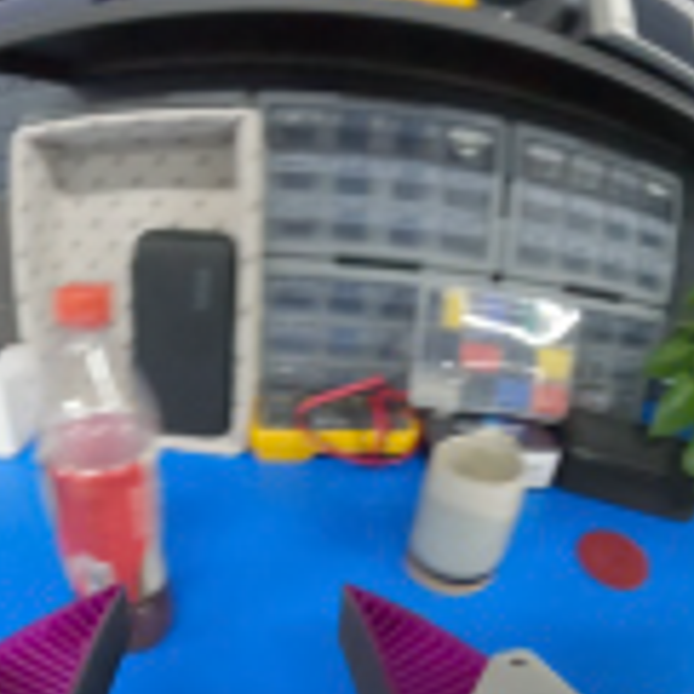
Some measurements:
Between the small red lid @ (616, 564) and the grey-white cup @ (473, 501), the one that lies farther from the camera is the small red lid.
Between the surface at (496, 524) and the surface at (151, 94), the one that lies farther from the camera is the surface at (151, 94).
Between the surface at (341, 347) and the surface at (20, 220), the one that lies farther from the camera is the surface at (341, 347).
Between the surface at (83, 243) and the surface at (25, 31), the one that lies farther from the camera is the surface at (83, 243).
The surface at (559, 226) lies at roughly 0.55 metres from the camera.
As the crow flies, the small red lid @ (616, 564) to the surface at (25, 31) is 0.76 metres.
